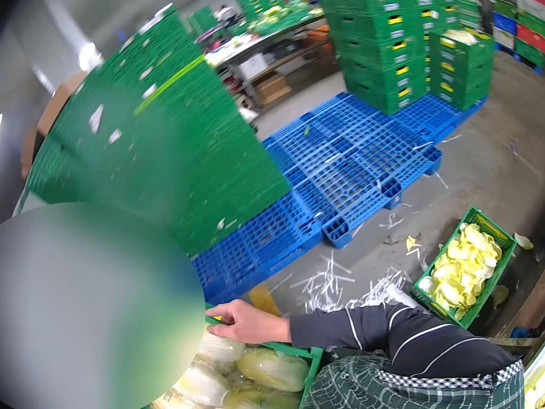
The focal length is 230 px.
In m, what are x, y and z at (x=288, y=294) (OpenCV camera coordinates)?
(0.087, 0.556, 1.308)

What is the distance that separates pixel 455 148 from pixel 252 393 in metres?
1.773

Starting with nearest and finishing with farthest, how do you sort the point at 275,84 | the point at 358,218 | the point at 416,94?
the point at 358,218 → the point at 416,94 → the point at 275,84

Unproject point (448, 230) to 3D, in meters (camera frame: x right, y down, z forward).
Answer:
(1.069, 0.168, 1.067)

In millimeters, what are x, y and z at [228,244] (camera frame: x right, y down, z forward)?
(-306, 270, 1517)

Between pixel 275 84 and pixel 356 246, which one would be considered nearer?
pixel 356 246

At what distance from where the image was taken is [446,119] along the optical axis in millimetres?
1293

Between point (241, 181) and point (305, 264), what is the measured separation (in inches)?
25.29

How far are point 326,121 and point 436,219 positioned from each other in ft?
3.727

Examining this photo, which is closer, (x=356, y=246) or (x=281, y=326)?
(x=281, y=326)

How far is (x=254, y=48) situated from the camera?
1.971 meters

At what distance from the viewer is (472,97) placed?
114.4cm

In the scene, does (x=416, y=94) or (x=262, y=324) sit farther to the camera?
(x=416, y=94)

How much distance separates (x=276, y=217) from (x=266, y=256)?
0.896ft

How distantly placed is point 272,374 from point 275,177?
116.1cm

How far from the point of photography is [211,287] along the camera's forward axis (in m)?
1.411

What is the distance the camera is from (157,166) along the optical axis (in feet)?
3.294

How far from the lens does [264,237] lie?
1.441 metres

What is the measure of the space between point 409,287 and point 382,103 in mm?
1283

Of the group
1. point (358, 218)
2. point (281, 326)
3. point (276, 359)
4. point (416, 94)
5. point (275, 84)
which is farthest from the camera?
point (275, 84)

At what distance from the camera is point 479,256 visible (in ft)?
2.692

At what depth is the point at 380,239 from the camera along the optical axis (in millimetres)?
1264

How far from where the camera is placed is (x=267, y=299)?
4.409 feet
